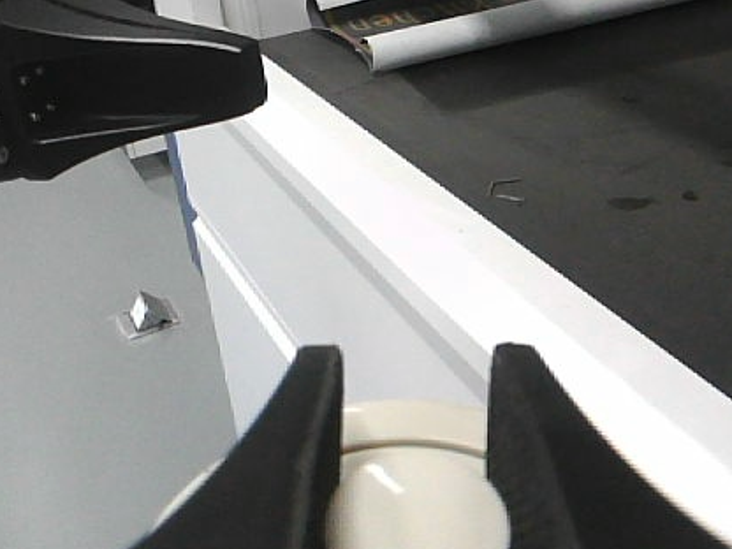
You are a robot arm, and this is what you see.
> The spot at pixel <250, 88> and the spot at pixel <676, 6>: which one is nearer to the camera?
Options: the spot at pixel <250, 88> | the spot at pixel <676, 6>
the spot at pixel <250, 88>
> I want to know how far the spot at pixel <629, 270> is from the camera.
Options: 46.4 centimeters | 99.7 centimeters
46.4 centimeters
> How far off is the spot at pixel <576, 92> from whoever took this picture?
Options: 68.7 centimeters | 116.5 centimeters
68.7 centimeters
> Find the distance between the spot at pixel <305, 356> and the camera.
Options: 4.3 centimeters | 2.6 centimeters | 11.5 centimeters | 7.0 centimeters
11.5 centimeters
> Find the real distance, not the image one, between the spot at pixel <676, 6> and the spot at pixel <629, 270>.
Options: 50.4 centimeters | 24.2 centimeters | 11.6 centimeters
50.4 centimeters
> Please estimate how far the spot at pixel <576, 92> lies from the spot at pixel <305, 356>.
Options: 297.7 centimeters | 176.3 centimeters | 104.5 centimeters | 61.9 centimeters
61.9 centimeters
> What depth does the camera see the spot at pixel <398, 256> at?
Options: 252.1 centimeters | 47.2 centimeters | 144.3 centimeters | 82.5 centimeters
47.2 centimeters
